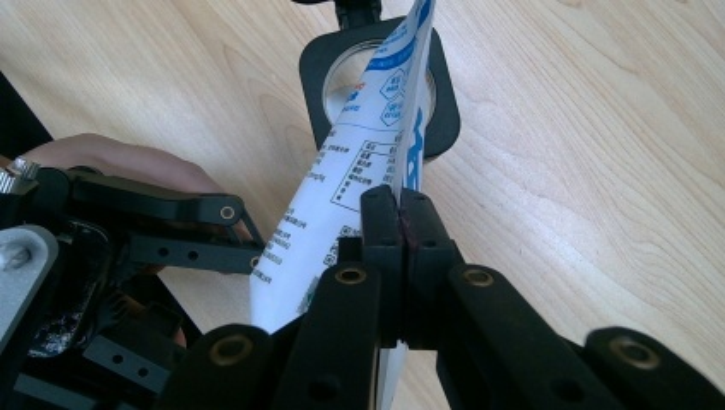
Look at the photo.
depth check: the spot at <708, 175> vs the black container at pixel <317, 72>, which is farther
spot at <708, 175>
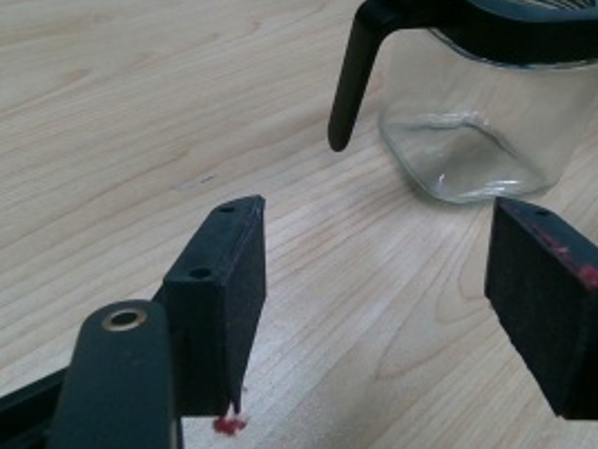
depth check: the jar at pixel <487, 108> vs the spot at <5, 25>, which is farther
spot at <5, 25>
